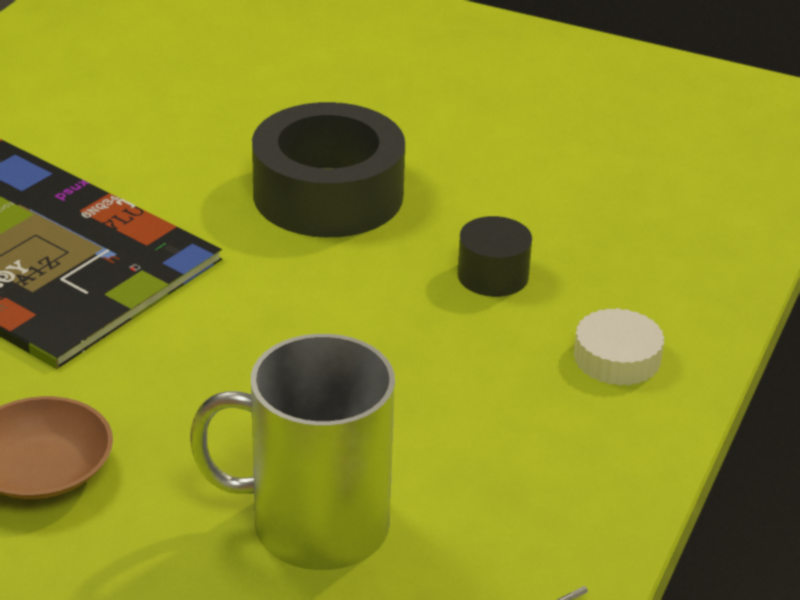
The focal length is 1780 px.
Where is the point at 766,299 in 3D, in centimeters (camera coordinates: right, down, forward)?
(26.1, 0.0, 126.8)

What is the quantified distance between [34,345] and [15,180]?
0.20 metres

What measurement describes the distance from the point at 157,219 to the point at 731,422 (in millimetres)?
444

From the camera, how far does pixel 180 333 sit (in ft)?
3.99

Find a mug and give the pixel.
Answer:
(313, 463)

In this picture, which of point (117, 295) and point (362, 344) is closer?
point (362, 344)

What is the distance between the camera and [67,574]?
103.2cm

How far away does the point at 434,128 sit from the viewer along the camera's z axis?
1.44m

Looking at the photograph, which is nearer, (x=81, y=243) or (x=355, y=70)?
(x=81, y=243)

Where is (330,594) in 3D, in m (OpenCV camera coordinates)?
(-0.040, 0.170, 1.026)

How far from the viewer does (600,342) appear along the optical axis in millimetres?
1191

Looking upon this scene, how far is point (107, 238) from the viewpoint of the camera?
4.225ft

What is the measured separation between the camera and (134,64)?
1.51 meters

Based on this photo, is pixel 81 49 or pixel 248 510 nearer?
pixel 248 510

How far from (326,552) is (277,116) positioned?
43.6 cm

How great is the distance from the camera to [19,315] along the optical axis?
1.21m

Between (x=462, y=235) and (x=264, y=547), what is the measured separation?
308 millimetres

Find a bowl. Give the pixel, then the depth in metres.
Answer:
(50, 446), 1.115 metres

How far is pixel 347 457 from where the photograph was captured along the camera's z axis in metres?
0.99
